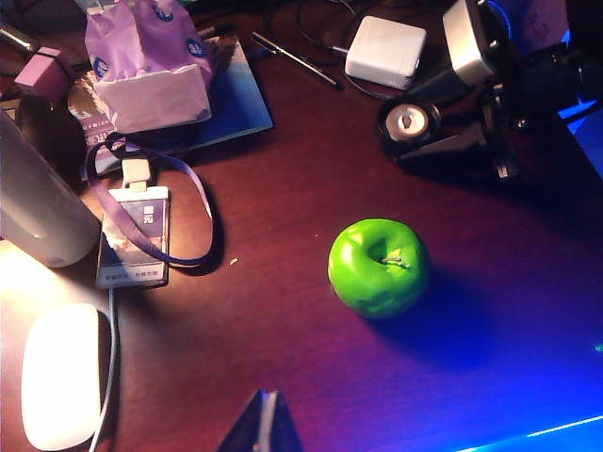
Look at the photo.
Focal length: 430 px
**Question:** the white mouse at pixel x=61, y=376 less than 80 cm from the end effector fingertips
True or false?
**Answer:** True

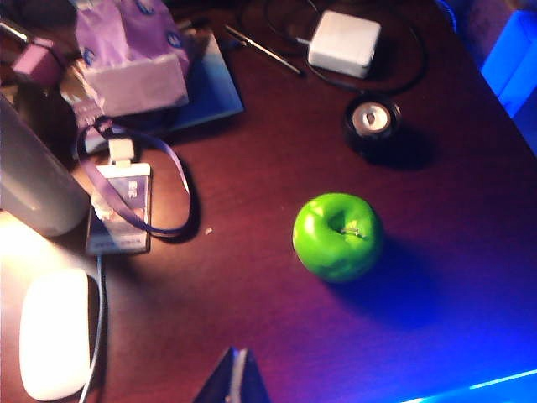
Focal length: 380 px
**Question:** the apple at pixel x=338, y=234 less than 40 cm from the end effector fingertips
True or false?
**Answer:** True

